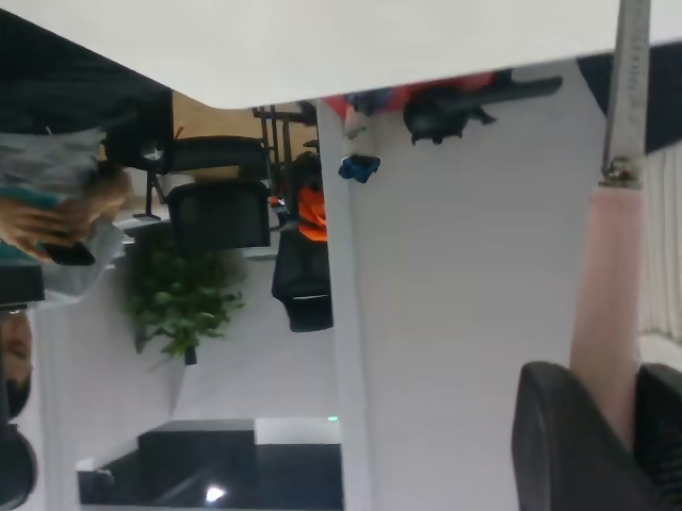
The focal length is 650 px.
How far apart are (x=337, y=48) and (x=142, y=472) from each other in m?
4.087

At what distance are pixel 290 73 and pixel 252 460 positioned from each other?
3.831 metres

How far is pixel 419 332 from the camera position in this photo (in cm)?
139.8

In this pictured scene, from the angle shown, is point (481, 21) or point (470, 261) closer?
point (481, 21)

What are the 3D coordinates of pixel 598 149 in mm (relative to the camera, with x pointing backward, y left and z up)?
(-1234, -469, 213)

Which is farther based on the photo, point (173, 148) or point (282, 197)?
point (282, 197)

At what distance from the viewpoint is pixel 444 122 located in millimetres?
1269

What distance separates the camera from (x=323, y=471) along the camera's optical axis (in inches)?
156.75

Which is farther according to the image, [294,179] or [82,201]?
[294,179]

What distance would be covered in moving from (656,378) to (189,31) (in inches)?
15.42

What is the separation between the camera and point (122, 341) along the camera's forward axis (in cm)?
402.5

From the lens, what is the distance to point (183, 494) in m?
4.042

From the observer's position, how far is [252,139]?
2481 mm

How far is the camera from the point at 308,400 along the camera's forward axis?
399.0cm

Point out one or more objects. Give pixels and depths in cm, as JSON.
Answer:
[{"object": "seated person", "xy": [49, 214], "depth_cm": 130.8}, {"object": "plant", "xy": [181, 302], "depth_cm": 412.6}]

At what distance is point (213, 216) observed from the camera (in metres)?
2.621

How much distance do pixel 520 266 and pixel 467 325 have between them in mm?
165

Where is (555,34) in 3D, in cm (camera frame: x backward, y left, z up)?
(-50.3, -15.9, 17.5)
